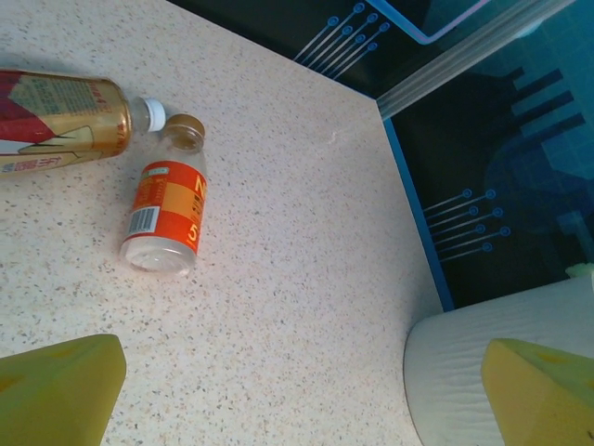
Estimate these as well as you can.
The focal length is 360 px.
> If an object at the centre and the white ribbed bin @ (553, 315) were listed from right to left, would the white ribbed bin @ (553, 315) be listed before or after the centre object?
Before
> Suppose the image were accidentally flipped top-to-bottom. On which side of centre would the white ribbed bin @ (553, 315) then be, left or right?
Right
